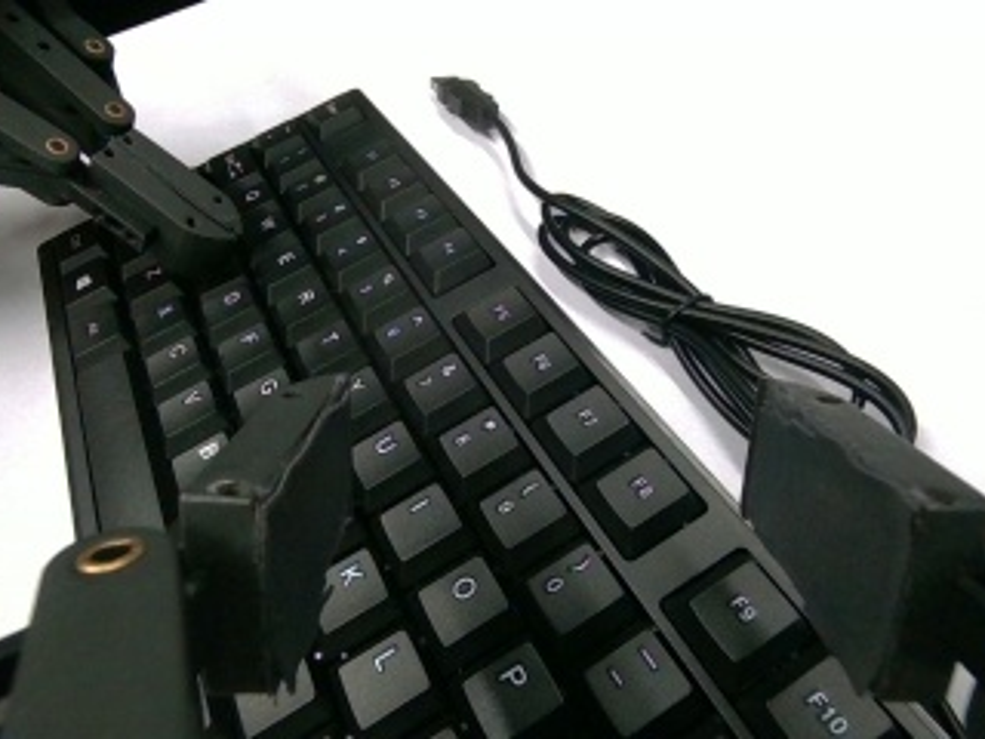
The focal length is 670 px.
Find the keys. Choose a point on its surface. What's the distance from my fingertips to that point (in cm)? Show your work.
Where the fingertips would meet: at (535, 409), depth: about 11.2 cm
Keys: at (447, 404), depth: about 15.3 cm
Ahead = object depth - fingertip depth = 15.3 - 11.2 = 4.1 cm
Right of the fingertips: about -1.7 cm
Down from the fingertips: about 0.1 cm
Total distance = sqrt(ahead^2 + right^2 + down^2) = sqrt(4.1^2 + (-1.7)^2 + 0.1^2) = 4.4 cm
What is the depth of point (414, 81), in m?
0.285
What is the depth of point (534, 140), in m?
0.245
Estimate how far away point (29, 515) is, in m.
0.180
